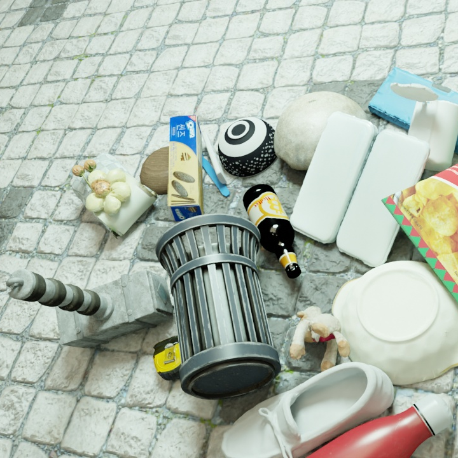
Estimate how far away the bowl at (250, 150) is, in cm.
109.0
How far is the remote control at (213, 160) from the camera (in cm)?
111.4
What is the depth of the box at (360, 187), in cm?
91.5
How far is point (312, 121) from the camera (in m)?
0.982
